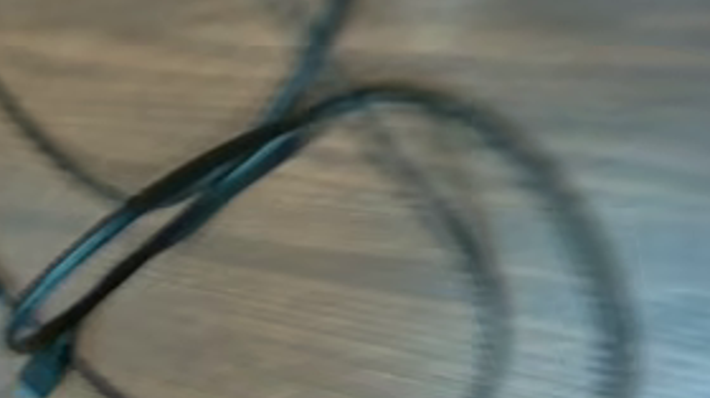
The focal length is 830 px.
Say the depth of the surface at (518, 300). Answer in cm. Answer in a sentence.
The range from the camera to the surface at (518, 300) is 24.1cm.
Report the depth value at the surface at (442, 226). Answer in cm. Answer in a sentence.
Measured from the camera, the surface at (442, 226) is 24.3cm away.
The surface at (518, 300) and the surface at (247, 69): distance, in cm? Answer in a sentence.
A straight line from the surface at (518, 300) to the surface at (247, 69) would be 10.6cm long.
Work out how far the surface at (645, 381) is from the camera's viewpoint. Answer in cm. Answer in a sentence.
The range from the camera to the surface at (645, 381) is 23.2cm.
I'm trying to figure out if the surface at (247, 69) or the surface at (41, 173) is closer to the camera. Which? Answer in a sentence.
The surface at (247, 69) and the surface at (41, 173) differ in depth, and the closer of them is the surface at (247, 69).
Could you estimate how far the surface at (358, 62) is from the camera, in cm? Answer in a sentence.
The surface at (358, 62) sits 23.4cm from the camera.
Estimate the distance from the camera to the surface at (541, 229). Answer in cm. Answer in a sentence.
The scene depth at the surface at (541, 229) is 22.9cm.
